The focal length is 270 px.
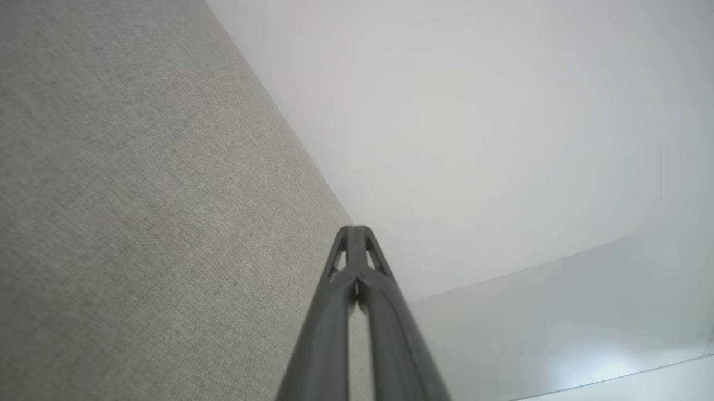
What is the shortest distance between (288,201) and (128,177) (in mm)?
159

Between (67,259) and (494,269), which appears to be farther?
(494,269)

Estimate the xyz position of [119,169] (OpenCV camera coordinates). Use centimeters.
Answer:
(-14.5, -1.3, 16.6)

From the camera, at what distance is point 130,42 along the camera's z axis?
0.694 ft

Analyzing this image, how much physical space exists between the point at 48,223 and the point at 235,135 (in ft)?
0.557

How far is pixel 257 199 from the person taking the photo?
265 mm

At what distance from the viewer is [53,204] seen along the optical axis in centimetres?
13.2

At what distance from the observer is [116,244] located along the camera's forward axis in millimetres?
150

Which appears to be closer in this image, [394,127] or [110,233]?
[110,233]

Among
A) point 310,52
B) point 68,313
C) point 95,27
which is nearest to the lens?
point 68,313

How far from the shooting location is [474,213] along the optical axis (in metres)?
0.663

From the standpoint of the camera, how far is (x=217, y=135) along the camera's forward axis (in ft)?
0.836

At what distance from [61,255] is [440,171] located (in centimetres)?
59.0

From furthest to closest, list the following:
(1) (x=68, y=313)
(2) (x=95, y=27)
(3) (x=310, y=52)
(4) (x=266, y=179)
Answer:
(3) (x=310, y=52) > (4) (x=266, y=179) > (2) (x=95, y=27) > (1) (x=68, y=313)

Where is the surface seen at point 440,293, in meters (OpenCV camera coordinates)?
(0.260, 0.315, 0.846)

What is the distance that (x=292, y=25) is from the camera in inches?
19.05

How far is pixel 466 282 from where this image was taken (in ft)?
2.650

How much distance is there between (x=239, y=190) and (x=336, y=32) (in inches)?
14.68

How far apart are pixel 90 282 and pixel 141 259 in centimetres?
2.6

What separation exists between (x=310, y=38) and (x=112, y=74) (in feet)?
1.223

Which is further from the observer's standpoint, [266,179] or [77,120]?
[266,179]

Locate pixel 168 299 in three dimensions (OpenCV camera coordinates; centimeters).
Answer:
(-11.1, 6.5, 16.2)

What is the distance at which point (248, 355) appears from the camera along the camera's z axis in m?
0.193
